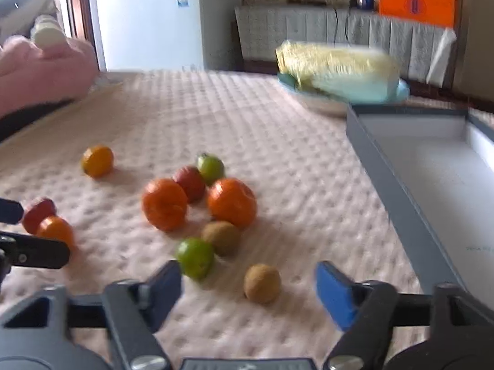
1. In pixel coordinates where y counts downward from the top row, which of the green fruit at (195, 257) or the pink plush toy has the smaller y value?
the pink plush toy
2. To blur out the pink plush toy for privacy, which half of the image can stay sharp, left or right?
right
3. Which side of the image, left or right, is farther from the long grey box at (393, 196)?
left
4. If every pixel's y were replaced by height minus y, which side would the pink plush toy land on, left or right?
left
5. Using a heat-style depth colormap where near is light and far is dark, would the pink plush toy or the small brown fruit at (262, 283) be the lighter patch? Answer the small brown fruit at (262, 283) or the pink plush toy.
the small brown fruit
6. Reading the photo left to right like a line of English text, do you come to the long grey box at (393, 196) before or after the photo's centre?
after
